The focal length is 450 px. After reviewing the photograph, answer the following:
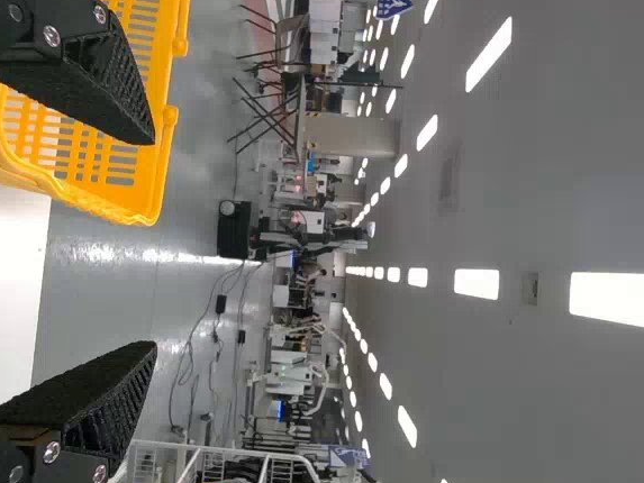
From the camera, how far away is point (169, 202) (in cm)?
311.3

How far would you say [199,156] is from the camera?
374.6cm

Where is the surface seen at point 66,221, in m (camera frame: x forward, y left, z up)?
(1.881, 1.085, 0.084)

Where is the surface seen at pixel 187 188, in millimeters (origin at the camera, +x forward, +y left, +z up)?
(3461, 1051, 418)

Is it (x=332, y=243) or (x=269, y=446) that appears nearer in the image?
(x=332, y=243)

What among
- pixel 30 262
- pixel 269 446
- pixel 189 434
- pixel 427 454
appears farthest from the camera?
pixel 269 446

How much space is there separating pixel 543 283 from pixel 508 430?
129.6 centimetres

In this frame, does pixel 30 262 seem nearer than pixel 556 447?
Yes

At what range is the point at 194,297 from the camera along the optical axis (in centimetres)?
387.0

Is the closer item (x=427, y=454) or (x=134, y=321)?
(x=134, y=321)

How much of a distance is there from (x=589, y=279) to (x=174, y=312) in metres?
2.875

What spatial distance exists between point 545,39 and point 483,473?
3795mm

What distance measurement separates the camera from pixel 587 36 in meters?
2.942

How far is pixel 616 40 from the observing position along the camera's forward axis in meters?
2.633

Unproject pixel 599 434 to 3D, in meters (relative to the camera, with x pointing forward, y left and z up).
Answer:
(2.495, -1.587, -1.107)

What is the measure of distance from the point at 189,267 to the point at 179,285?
26.4 centimetres

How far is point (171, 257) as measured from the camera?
321.2cm

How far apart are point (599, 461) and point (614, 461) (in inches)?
4.90

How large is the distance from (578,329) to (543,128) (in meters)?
1.592

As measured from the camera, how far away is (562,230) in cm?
306.0

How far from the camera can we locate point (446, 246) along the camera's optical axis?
560.2 cm

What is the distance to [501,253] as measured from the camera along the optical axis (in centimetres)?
401.8

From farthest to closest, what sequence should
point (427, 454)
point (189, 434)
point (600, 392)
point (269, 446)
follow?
point (269, 446)
point (427, 454)
point (189, 434)
point (600, 392)
